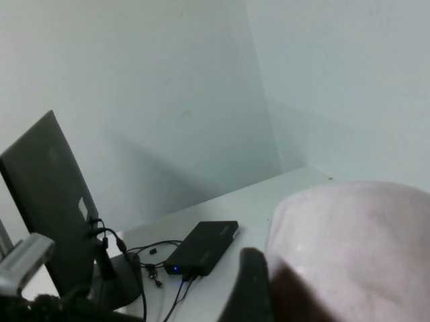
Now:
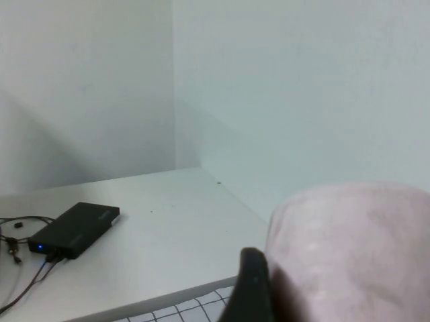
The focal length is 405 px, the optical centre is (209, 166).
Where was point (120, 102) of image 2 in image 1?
[217, 120]
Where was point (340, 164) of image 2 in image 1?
out of view
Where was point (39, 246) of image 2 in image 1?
[175, 268]
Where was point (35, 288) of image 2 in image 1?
[179, 307]
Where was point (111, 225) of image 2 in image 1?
[233, 239]
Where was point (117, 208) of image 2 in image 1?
[236, 222]
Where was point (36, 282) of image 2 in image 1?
[179, 301]
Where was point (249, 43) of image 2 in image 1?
[332, 31]
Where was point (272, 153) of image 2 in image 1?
[382, 137]
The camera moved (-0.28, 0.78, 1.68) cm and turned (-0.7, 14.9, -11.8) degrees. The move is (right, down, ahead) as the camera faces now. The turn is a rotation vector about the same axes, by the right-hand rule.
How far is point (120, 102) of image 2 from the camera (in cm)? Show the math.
Match in image 1: (217, 120)
Lens distortion: small
Corrected for the turn = (217, 120) rotated by (0.7, -14.9, 11.8) degrees = (121, 105)
Shift in y = 105 - 102 = 3 px, too small to triangulate
Depth: about 113.7 cm
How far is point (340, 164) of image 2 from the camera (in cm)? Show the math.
Match in image 1: out of view, so can't triangulate
Depth: about 64.3 cm
